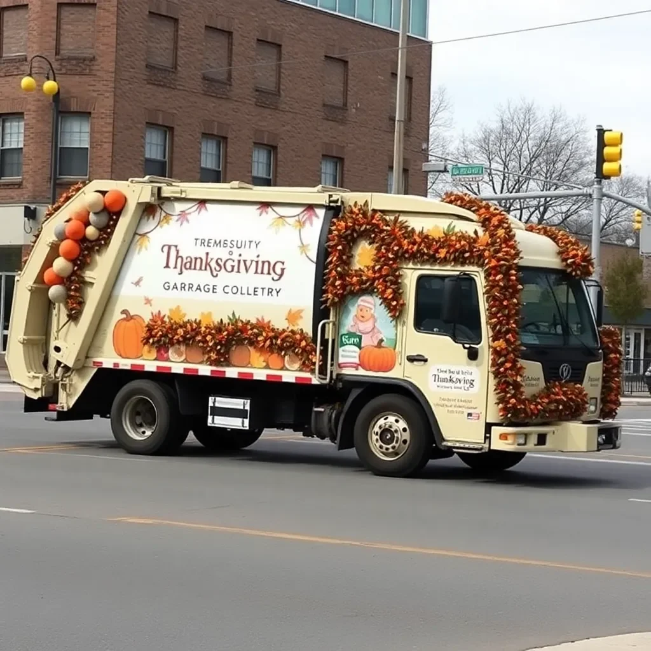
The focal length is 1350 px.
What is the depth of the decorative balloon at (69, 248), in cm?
1695.3
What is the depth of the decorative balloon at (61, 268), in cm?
1696.9
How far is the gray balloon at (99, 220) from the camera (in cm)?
1693.8
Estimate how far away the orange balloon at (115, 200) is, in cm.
1687.5
